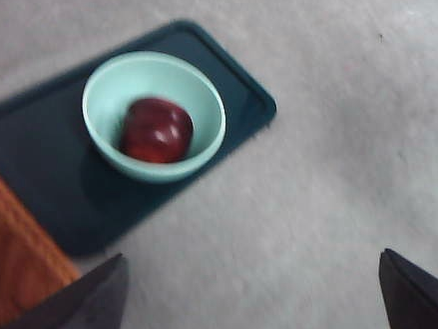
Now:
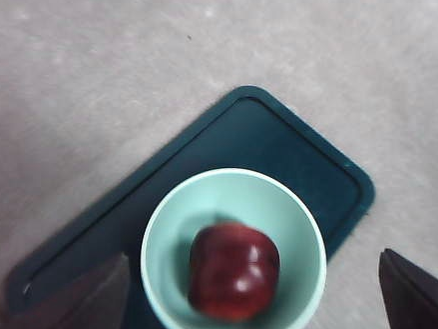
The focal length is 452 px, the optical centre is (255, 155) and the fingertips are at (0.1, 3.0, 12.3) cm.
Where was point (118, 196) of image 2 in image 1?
[69, 78]
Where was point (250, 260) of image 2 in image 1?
[170, 120]
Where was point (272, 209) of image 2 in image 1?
[193, 95]
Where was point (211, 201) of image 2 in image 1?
[145, 85]
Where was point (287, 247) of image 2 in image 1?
[201, 123]
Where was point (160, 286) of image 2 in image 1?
[97, 126]
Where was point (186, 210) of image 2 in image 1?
[124, 88]
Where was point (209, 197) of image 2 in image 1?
[144, 81]
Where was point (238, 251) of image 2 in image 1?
[162, 113]
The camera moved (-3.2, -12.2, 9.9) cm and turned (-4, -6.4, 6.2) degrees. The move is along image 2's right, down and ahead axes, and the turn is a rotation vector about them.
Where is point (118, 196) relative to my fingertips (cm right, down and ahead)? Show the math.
Same point in image 1: (69, 78)
Lens distortion: small
With the camera's turn undone = (69, 78) rotated by (4, 6.4, -6.2) degrees = (115, 66)
Disparity in y = 66 - 196 = -130 px
Pixels from centre = 66 - 155 = -89 px
Depth = (focal length · move down - pixels from centre · move ahead) / disparity = (452 · (-12.2) - (-89) · 9.9) / (-130) = (-5514.4 - (-881.1)) / (-130) = -4633.3 / (-130) = 35.6 cm
Right of the camera = (x - centre x) · depth / focal length = (118 - 255) · 35.6 / 452 = -10.8 cm
Down from the camera = (y - centre y) · depth / focal length = (196 - 155) · 35.6 / 452 = 3.2 cm
From the fingertips = (right, down, depth) - fingertips = (-10.8, 3.2, 35.6) - (0.1, 3.0, 12.3) = (-10.9, 0.2, 23.3) cm
Is that point where the fingertips would close? no
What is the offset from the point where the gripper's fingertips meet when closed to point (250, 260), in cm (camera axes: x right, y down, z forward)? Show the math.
Same point in image 1: (170, 120)
Lens distortion: small
With the camera's turn undone = (170, 120) rotated by (4, 6.4, -6.2) degrees = (216, 95)
Disparity in y = 95 - 260 = -165 px
Pixels from centre = 95 - 155 = -60 px
Depth = (focal length · move down - pixels from centre · move ahead) / disparity = (452 · (-12.2) - (-60) · 9.9) / (-165) = (-5514.4 - (-594)) / (-165) = -4920.4 / (-165) = 29.8 cm
Right of the camera = (x - centre x) · depth / focal length = (250 - 255) · 29.8 / 452 = -0.3 cm
Down from the camera = (y - centre y) · depth / focal length = (260 - 155) · 29.8 / 452 = 6.9 cm
From the fingertips = (right, down, depth) - fingertips = (-0.3, 6.9, 29.8) - (0.1, 3.0, 12.3) = (-0.4, 3.9, 17.5) cm
Is that point where the fingertips would close? no
